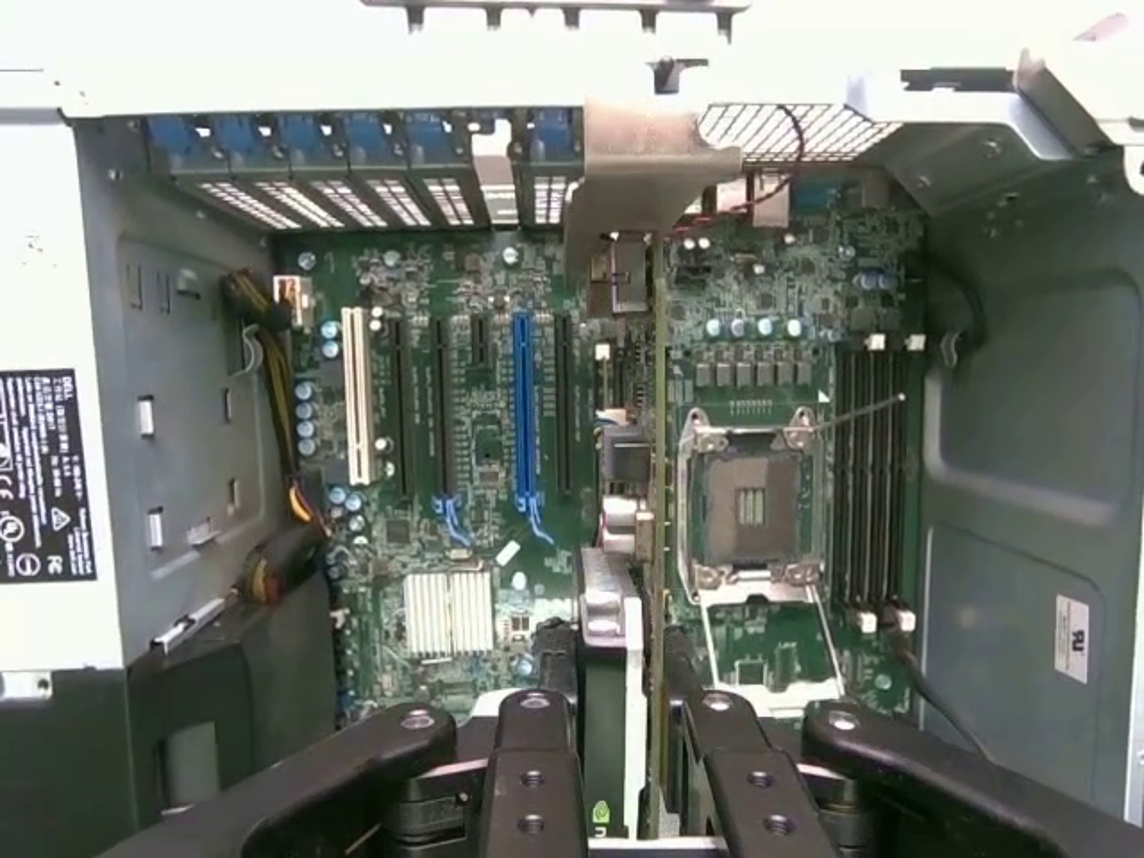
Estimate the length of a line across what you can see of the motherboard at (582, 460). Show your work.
Physical size ≈ 31.7 cm
Endpoints: (304, 465), (915, 455)
Apparent size = sqrt((915 - 304)^2 + (465 - 455)^2) = 611 px
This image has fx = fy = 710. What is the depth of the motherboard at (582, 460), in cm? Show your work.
Distance from the camera = focal length * physical size / apparent size = 710 * 31.7 / 611 = 36.8 cm
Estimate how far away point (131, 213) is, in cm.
22.8
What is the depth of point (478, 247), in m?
0.351
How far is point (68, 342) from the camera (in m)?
0.206
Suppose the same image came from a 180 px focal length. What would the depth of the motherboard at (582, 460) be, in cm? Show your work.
Distance from the camera = focal length * physical size / apparent size = 180 * 31.7 / 611 = 9.3 cm
